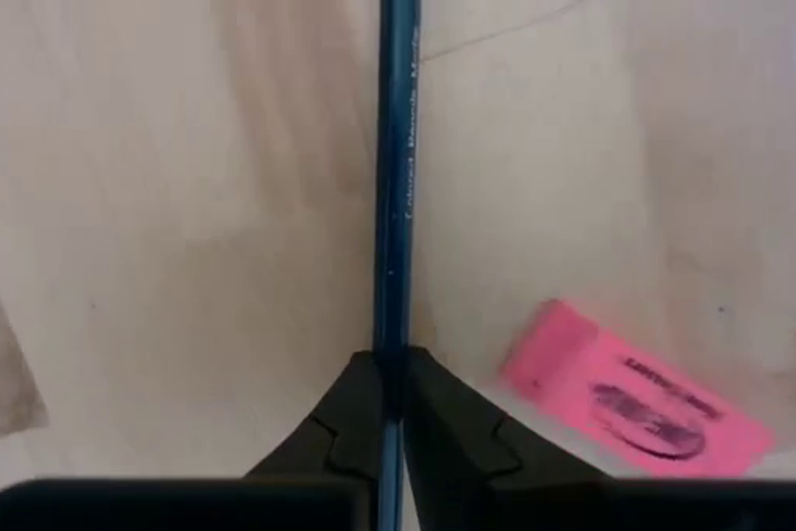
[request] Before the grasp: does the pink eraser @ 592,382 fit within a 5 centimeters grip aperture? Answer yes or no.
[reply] yes
